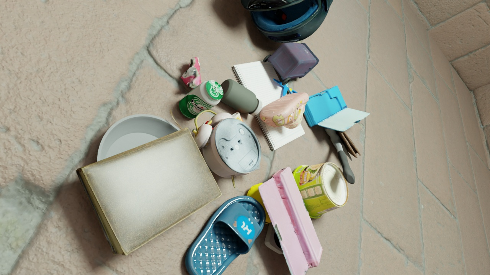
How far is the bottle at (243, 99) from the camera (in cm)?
85.4
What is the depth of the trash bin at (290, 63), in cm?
103.6
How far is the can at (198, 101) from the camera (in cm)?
73.2
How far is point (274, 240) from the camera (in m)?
0.801
